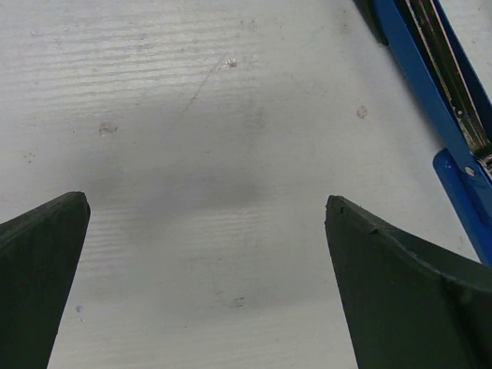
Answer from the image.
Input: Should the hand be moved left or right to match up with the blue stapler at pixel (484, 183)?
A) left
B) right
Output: B
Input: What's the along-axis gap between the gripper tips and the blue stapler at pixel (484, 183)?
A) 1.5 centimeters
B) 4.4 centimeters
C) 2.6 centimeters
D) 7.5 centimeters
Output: B
